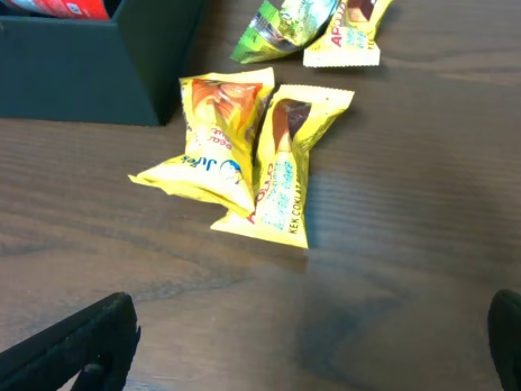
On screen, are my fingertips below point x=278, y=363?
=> No.
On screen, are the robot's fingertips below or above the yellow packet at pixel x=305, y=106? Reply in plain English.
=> The robot's fingertips appear below the yellow packet at pixel x=305, y=106 in the image.
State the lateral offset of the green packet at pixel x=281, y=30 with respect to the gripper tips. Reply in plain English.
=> 1.9cm to the left.
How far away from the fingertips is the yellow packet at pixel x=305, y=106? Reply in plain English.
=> Roughly 15.2cm.
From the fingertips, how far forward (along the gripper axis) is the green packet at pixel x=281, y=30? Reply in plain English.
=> 20.8cm ahead.
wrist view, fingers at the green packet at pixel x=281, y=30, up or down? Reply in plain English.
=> The gripper should go up.
